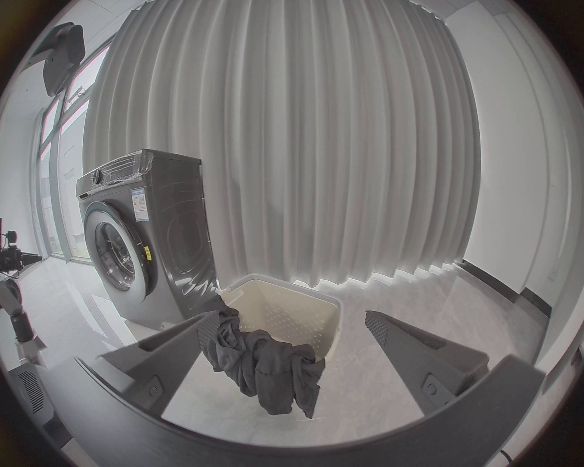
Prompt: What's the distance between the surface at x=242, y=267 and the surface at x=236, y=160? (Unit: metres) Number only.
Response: 0.655

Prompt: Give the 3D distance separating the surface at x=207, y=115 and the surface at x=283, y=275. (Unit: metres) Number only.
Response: 1.040

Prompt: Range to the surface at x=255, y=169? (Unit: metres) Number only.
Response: 0.821

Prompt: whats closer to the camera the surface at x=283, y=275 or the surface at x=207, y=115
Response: surface at x=207, y=115

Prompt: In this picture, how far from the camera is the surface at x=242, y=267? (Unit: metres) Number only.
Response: 1.001

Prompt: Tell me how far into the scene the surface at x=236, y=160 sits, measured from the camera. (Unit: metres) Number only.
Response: 0.765

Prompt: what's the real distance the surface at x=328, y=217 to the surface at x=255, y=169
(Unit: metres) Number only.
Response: 0.504

